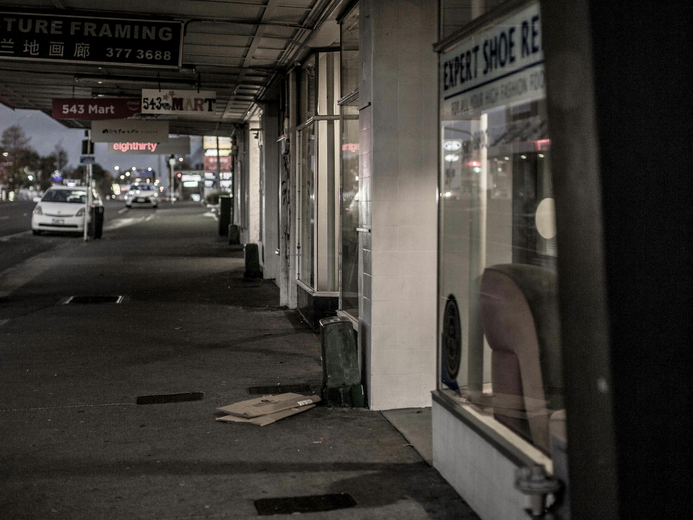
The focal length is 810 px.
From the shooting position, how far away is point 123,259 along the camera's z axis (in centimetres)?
2016

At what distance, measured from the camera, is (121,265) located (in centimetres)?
1880

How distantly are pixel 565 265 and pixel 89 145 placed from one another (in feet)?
73.6

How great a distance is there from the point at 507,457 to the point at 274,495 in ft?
4.82

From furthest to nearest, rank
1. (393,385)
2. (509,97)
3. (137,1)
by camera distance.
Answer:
1. (137,1)
2. (393,385)
3. (509,97)

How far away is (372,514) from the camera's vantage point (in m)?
4.47

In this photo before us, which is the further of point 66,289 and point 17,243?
point 17,243

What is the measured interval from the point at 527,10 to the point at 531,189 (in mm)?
1060

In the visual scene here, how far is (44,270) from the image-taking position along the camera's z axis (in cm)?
1754

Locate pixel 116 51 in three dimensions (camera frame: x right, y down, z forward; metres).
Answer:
(-2.46, -2.23, 8.65)

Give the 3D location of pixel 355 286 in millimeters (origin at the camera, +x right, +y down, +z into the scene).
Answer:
(99, 307, 9376)

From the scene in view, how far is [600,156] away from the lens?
3183 millimetres

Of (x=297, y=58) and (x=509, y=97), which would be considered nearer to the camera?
(x=509, y=97)

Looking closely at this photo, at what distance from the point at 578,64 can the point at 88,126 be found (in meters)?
20.3

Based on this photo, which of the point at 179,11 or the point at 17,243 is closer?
the point at 179,11

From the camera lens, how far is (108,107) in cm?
1505

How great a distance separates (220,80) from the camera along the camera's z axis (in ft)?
45.2

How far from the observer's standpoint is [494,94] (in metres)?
4.42

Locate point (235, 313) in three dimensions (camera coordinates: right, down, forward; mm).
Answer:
(-1620, 783, 11851)

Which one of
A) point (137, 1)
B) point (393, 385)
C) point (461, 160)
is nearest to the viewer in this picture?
point (461, 160)

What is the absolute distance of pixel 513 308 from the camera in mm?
4294

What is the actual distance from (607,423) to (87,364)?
21.0 ft

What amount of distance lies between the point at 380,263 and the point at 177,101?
804 centimetres
